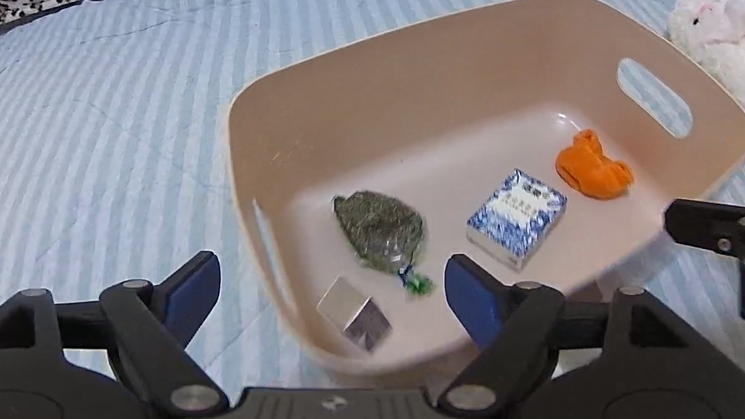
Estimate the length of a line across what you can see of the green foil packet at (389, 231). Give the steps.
Physical size ≈ 4.9 cm
Edge pixels: (368, 266), (406, 205)
Size in pixels = √((406 − 368)² + (266 − 205)²) = 72 px
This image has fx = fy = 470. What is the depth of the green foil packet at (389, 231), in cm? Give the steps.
Depth = focal length × physical size ÷ size in pixels = 470 × 4.9 ÷ 72 = 32.0 cm
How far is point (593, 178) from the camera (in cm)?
31.2
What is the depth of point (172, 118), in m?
0.425
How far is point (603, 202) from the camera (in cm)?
31.3
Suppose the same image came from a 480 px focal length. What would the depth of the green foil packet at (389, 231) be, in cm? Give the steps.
Depth = focal length × physical size ÷ size in pixels = 480 × 4.9 ÷ 72 = 32.7 cm
